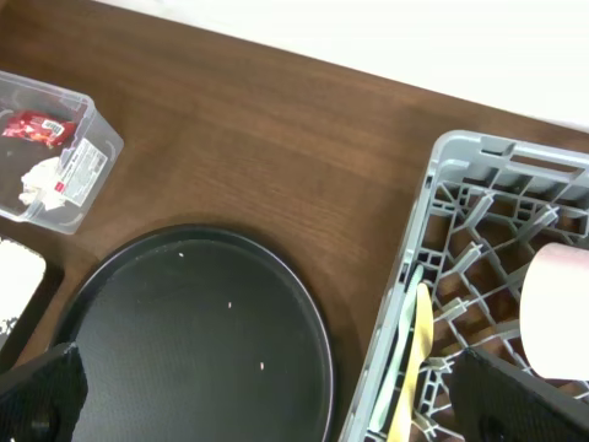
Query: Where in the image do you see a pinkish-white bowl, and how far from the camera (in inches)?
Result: (583, 311), 13.0 in
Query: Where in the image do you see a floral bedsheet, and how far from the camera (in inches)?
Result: No floral bedsheet in view
